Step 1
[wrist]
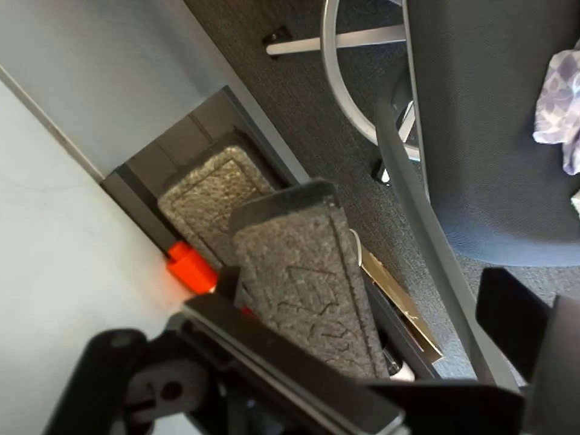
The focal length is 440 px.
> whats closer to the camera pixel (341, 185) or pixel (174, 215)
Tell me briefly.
Pixel (174, 215) is the nearer one.
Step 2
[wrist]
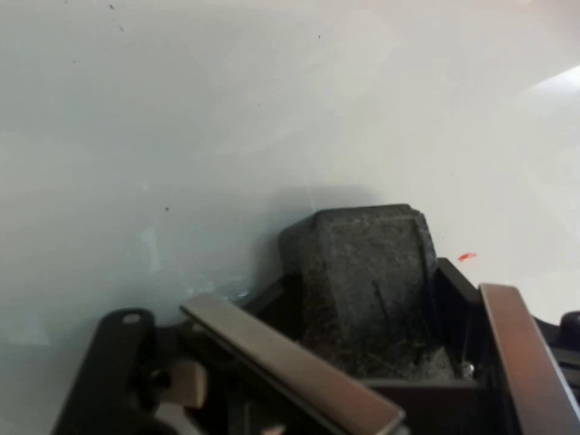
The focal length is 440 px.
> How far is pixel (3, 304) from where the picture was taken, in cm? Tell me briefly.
That's 12.7 cm.
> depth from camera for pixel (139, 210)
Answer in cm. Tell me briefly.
Depth: 14.7 cm.
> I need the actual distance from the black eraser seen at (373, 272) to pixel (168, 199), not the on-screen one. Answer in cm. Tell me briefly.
7.3 cm
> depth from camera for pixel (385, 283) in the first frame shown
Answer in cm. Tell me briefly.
Looks like 108.3 cm.
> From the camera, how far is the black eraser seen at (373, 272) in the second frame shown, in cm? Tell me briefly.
13.7 cm or so.
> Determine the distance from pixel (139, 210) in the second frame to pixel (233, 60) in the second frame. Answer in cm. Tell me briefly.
roughly 7.4 cm
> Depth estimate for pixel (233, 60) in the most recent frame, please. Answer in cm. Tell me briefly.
Looks like 17.8 cm.
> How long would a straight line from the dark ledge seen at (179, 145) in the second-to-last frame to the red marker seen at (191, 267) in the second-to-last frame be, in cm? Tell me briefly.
About 6.1 cm apart.
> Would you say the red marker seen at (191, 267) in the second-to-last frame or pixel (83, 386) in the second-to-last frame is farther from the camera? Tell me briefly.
The more distant is the red marker seen at (191, 267) in the second-to-last frame.
